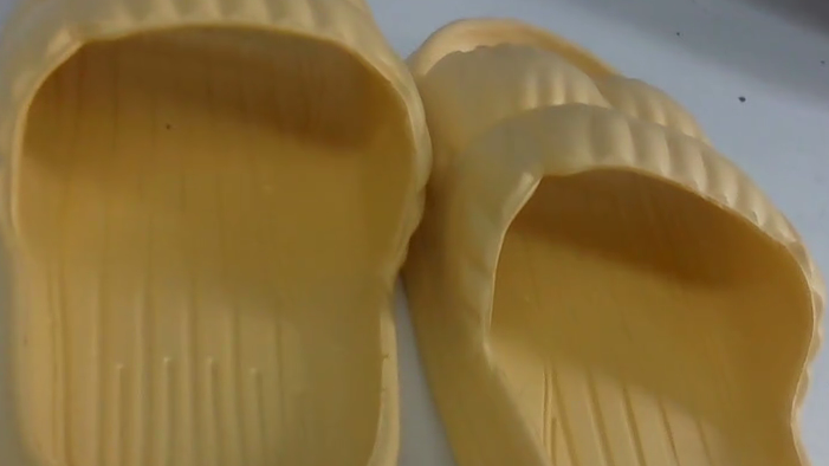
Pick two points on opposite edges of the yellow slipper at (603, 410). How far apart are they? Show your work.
Physical span ≈ 9.3 cm
Endpoints: (444, 425), (803, 393)
Span in the image = √((803 - 444)² + (425 - 393)²) = 360 px
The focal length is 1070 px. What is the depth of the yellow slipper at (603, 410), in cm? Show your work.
Distance = focal length × physical span / span in the image = 1070 × 9.3 / 360 = 27.6 cm
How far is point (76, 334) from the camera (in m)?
0.22
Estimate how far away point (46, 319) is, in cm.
22.2
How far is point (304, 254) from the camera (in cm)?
26.2
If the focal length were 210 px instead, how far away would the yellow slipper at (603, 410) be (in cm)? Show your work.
Distance = focal length × physical span / span in the image = 210 × 9.3 / 360 = 5.4 cm
